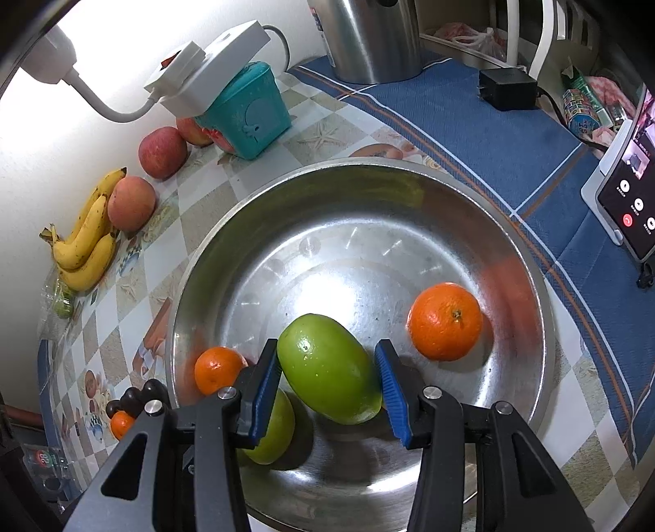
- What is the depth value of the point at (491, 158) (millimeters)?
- ~156 mm
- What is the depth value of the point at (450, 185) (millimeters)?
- ~123 mm
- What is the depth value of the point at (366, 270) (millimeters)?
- ~156 mm
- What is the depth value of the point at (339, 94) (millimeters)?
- ~234 mm
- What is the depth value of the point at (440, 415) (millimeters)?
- ~63 mm
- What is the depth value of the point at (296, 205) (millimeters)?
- ~166 mm
